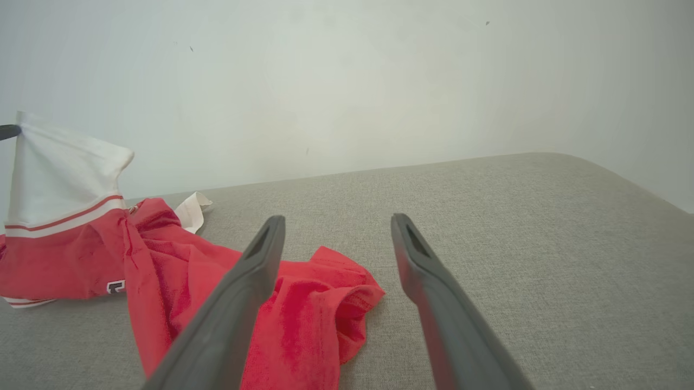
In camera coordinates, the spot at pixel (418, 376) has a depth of 16.5 centimeters.
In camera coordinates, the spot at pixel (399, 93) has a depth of 52.4 centimeters.
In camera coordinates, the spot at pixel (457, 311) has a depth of 6.7 centimeters.
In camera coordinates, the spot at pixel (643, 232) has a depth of 23.5 centimeters.
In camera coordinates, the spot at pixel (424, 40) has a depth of 47.7 centimeters.
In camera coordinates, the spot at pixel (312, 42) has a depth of 49.3 centimeters.
